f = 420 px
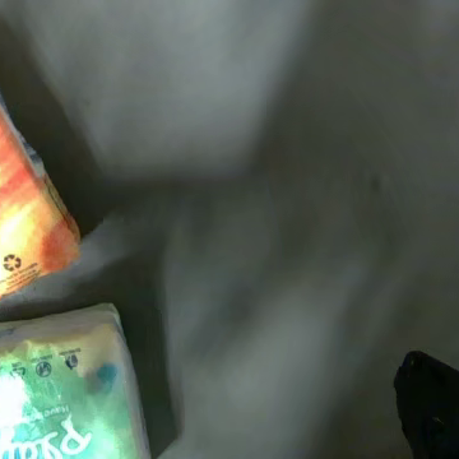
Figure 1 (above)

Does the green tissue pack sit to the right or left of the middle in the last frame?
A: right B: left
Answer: B: left
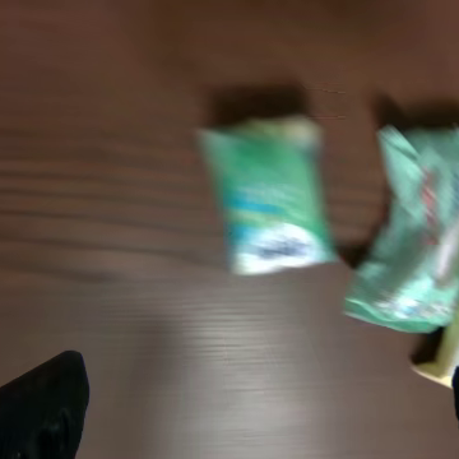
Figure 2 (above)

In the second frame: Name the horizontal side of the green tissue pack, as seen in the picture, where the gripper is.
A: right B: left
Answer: B: left
